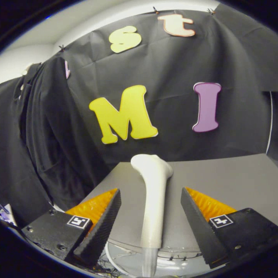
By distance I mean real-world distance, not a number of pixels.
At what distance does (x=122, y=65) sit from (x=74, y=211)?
749 mm

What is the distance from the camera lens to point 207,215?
0.07m

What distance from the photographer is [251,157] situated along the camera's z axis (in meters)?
0.24

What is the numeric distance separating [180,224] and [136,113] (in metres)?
0.62

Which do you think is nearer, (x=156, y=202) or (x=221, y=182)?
(x=156, y=202)

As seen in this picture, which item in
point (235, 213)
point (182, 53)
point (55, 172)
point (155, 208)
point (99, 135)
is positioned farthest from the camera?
point (99, 135)

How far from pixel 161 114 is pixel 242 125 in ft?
1.54

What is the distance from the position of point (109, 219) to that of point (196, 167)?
0.30 m

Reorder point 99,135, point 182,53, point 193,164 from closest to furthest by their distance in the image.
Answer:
point 193,164 → point 182,53 → point 99,135

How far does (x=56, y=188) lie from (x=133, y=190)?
0.25 metres

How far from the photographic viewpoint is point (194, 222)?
0.08 meters

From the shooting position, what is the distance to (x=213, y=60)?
16.64 inches

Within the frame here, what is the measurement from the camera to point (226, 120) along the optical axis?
1.762 feet

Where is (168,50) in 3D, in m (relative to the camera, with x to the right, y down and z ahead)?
(0.136, -0.540, 0.476)

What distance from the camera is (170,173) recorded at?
29.9 centimetres

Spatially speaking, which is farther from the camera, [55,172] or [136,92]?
[136,92]

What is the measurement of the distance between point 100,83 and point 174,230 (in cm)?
82.7

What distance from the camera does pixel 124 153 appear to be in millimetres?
813

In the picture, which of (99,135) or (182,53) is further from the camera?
(99,135)

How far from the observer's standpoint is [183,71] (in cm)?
50.9

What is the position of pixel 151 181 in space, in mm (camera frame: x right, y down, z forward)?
(21, 91, 222)

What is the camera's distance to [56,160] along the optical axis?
0.27 meters

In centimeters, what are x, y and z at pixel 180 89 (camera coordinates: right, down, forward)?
(20.1, -29.0, 55.3)
